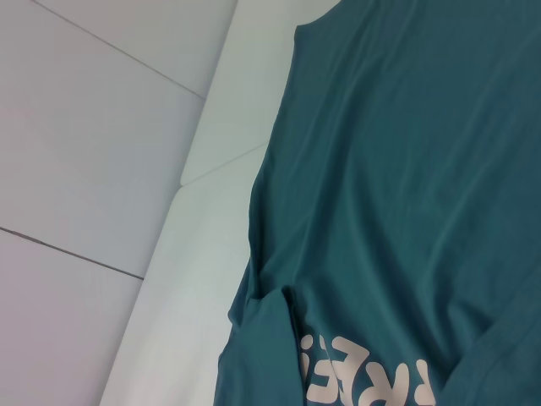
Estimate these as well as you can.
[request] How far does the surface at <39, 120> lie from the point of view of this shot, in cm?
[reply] 89.2 cm
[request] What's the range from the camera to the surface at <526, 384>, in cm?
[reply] 26.9 cm
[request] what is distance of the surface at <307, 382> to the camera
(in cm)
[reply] 43.5 cm
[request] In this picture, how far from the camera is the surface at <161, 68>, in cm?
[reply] 102.7 cm
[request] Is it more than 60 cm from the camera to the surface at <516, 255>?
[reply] no
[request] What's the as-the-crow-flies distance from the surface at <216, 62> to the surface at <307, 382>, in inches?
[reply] 32.3 in
